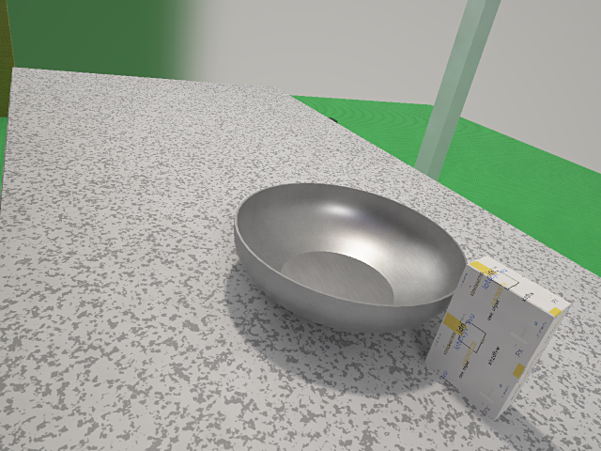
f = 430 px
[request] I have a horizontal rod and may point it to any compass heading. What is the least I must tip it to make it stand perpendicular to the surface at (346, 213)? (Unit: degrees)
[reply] 32
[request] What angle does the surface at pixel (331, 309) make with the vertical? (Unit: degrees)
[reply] 8
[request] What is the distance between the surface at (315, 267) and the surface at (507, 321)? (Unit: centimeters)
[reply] 20.3
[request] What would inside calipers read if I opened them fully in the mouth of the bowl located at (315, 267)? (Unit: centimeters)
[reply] 21.7
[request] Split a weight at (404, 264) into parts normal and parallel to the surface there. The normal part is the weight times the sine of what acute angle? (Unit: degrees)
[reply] 56
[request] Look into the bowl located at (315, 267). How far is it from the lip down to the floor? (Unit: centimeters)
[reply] 6.1
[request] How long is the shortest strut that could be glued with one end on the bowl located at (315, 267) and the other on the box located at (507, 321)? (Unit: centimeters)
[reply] 0.4
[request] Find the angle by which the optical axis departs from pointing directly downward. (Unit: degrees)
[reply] 62
